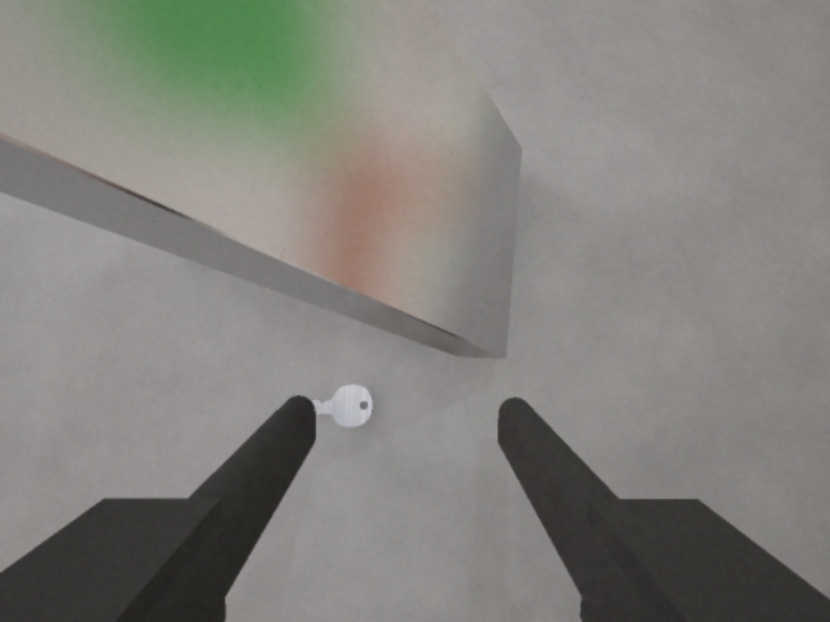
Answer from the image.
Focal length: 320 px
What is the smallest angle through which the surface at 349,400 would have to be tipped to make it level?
Approximately 0°
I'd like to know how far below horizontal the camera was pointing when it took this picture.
Approximately 75°
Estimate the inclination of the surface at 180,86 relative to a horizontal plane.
Approximately 46°
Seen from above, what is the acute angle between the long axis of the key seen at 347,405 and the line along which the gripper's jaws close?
Approximately 1°
